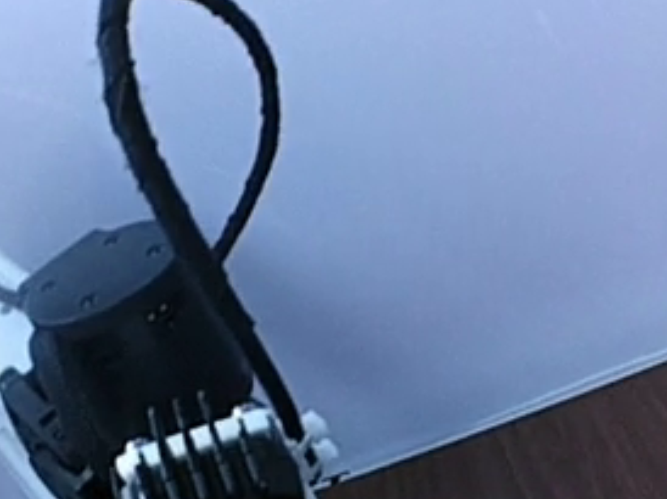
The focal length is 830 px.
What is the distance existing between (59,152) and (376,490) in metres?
0.381

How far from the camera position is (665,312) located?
73.3cm

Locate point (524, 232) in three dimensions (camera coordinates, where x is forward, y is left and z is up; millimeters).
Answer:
(685, -161, 15)

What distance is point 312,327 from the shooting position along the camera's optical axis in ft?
2.292

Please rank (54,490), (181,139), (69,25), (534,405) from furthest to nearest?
(534,405) → (181,139) → (69,25) → (54,490)

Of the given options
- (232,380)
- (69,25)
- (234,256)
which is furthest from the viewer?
(234,256)

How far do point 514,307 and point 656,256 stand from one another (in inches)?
5.47

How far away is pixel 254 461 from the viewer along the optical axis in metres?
0.149

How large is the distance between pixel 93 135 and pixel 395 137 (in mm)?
233

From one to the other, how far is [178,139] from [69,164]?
88mm

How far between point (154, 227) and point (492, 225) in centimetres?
45.8

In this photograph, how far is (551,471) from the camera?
62.7 cm

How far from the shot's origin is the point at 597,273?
709mm

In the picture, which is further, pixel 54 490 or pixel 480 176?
pixel 480 176

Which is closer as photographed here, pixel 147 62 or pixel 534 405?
pixel 147 62

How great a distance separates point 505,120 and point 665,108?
143 mm

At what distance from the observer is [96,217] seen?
0.640 meters

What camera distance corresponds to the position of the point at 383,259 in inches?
26.82

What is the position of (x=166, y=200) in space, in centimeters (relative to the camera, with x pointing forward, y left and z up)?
(15.5, 3.2, 0.9)

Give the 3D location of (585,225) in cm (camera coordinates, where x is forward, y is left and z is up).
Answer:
(68.8, -21.5, 2.3)

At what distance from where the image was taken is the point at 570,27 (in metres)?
0.620

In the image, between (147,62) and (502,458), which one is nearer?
(147,62)

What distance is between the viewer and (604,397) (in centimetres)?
67.7
